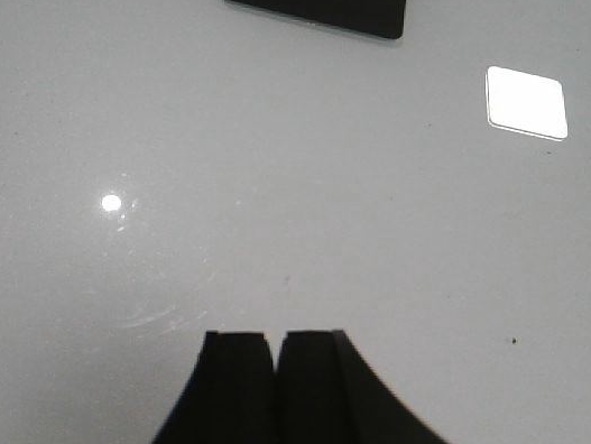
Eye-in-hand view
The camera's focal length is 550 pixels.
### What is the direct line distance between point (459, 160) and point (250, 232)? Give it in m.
0.176 meters

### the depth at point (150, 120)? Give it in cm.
40.2 centimeters

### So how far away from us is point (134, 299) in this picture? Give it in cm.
33.0 centimeters

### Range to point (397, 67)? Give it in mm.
476 millimeters

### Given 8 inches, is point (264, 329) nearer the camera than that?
Nope

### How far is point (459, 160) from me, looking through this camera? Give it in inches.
17.0 inches

